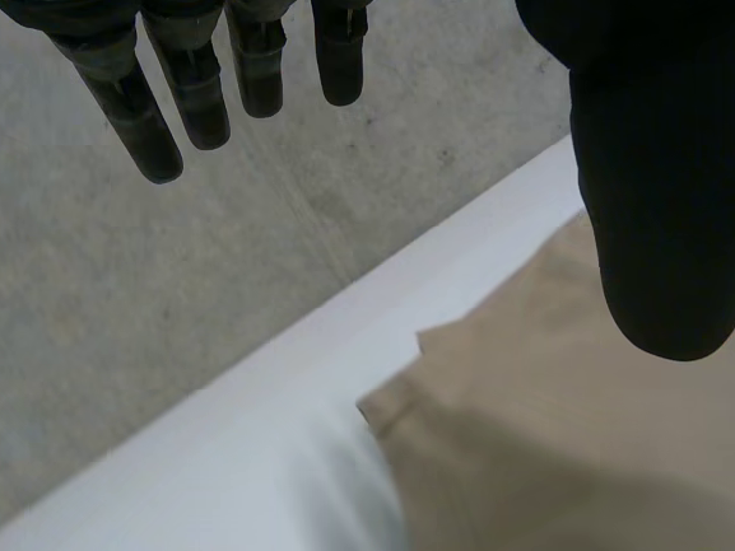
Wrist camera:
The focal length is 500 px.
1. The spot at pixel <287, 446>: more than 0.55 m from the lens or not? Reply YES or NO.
NO.
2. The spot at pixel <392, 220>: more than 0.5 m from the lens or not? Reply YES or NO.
YES.
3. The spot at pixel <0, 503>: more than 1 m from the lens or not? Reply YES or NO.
NO.
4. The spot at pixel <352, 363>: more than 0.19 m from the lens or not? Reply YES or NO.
YES.
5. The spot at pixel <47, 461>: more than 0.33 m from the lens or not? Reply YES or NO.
YES.
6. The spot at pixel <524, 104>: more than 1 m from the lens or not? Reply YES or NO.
NO.
